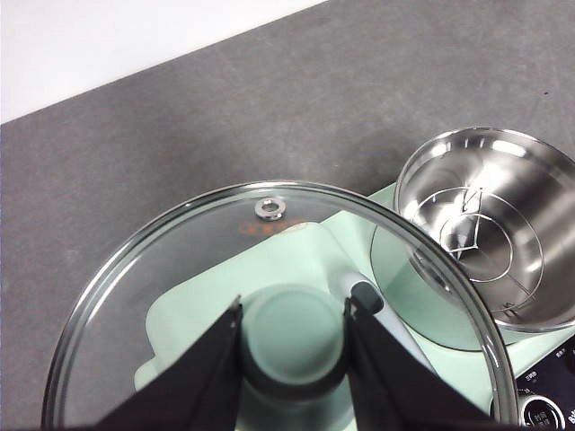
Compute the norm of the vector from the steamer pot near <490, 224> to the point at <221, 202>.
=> roughly 276mm
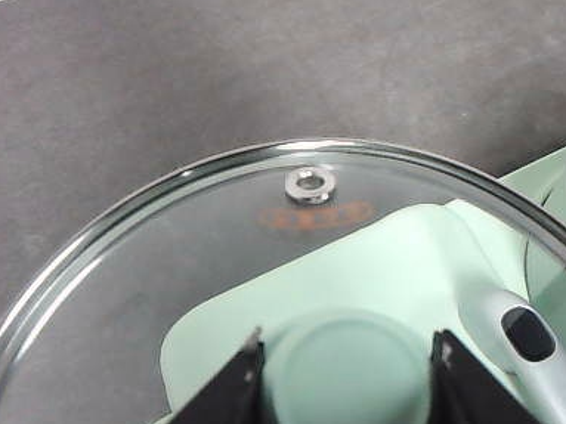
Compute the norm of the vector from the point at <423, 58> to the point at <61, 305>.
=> roughly 375mm
